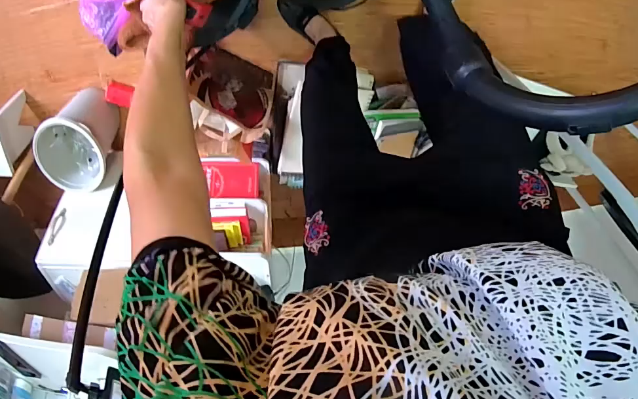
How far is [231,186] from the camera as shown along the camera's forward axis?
1.154 metres

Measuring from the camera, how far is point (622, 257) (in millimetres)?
1168

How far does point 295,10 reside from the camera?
1.006 m

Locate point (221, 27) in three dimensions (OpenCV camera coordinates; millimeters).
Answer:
(-211, -338, 750)

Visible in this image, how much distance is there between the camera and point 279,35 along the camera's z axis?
3.797 ft

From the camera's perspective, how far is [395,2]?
1.032 m

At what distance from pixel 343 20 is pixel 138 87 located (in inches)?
33.92

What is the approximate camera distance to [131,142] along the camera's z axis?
1.168 feet

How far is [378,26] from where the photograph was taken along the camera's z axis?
1.124m

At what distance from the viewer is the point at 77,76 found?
110.8 cm

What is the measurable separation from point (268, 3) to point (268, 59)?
0.171 meters

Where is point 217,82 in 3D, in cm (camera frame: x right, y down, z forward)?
(-26.7, -28.8, 97.1)

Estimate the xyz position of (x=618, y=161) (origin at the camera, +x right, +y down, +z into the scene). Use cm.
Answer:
(139.3, -15.0, 149.8)

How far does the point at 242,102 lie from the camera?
3.313 ft
